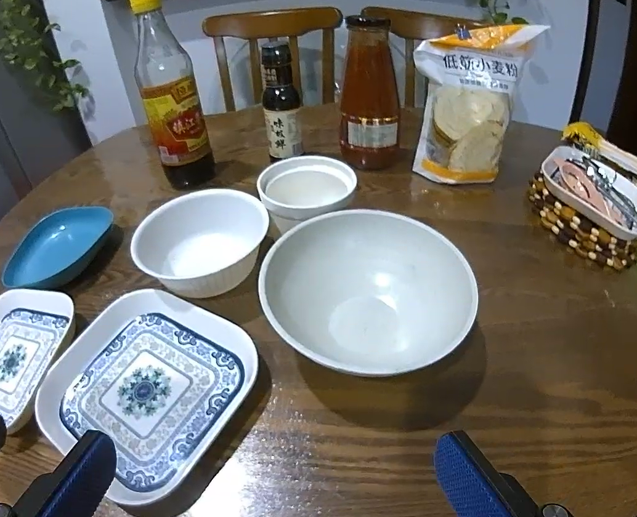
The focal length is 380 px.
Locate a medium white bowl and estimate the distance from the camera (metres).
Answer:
(199, 251), 0.343 metres

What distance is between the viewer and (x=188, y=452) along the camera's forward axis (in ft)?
0.675

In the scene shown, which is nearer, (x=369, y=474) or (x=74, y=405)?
(x=369, y=474)

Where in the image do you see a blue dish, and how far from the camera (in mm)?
(59,247), 370 mm

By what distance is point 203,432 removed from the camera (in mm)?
217

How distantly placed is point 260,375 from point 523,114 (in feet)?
5.217

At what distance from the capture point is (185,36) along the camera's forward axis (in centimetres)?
120.7

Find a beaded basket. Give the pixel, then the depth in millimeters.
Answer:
(584, 232), 344 millimeters

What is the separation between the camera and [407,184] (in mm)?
432

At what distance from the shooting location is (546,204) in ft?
1.250

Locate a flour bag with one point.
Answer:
[467, 105]

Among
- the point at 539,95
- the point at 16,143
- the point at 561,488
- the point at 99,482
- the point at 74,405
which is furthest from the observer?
the point at 539,95

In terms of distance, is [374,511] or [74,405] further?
[74,405]

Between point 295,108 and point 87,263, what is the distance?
279 millimetres

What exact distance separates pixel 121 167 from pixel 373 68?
38.9 centimetres

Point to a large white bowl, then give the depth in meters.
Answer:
(369, 293), 0.293 meters

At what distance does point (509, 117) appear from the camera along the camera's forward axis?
38.7 cm

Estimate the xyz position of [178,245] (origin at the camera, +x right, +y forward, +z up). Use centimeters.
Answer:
(-13.0, 34.1, 1.5)

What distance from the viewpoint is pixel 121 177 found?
19.19 inches

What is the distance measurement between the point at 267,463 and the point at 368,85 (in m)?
0.372

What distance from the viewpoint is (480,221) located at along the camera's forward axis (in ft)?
1.256

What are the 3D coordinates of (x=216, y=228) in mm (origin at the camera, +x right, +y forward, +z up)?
(-95, 350, 30)

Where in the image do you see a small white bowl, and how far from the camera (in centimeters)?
(307, 191), 35.3 centimeters
